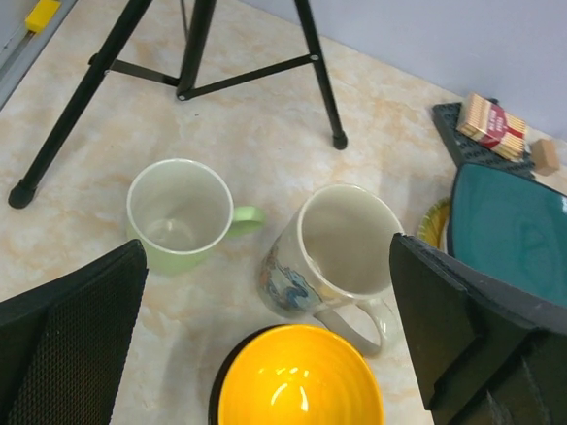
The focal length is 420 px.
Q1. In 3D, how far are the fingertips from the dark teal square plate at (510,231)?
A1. 41.0 cm

